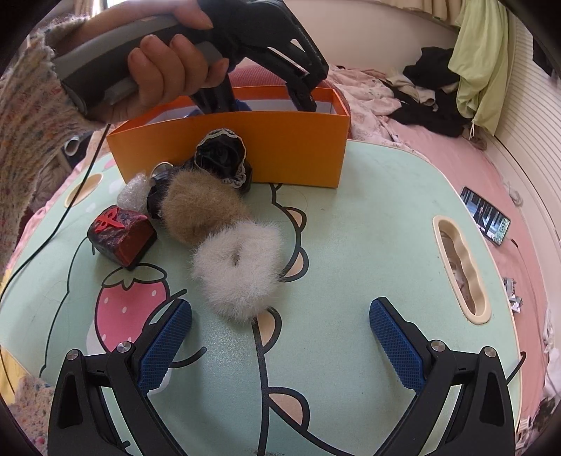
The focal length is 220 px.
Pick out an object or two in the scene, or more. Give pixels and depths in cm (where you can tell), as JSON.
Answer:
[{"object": "black lace scrunchie", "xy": [220, 158]}, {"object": "white fluffy scrunchie", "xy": [238, 267], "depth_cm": 9.8}, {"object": "red-and-black small box", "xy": [123, 235], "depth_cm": 11.9}, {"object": "phone", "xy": [485, 216]}, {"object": "tan scrunchie", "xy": [200, 210], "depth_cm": 11.7}, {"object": "green table", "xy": [367, 227], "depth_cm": 15.3}]

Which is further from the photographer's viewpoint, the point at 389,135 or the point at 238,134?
the point at 389,135

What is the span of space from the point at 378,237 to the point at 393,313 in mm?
74

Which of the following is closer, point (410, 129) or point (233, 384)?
point (233, 384)

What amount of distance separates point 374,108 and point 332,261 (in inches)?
29.47

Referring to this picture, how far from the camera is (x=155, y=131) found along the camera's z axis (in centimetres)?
15.0

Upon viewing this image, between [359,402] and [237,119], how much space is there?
0.194 m

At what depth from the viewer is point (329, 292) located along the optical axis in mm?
121

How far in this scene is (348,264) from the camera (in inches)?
5.25

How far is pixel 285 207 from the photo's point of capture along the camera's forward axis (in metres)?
0.169

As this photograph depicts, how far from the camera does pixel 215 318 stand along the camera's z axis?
0.112 metres

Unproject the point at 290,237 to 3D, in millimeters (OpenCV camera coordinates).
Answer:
(7, 0, 149)

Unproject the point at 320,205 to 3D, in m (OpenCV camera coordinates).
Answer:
(0.032, -0.026, 0.171)

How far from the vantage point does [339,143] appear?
150mm

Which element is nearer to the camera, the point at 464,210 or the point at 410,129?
the point at 464,210

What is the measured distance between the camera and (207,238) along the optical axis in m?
0.118

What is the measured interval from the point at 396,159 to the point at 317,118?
0.487 ft

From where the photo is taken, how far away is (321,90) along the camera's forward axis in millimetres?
217
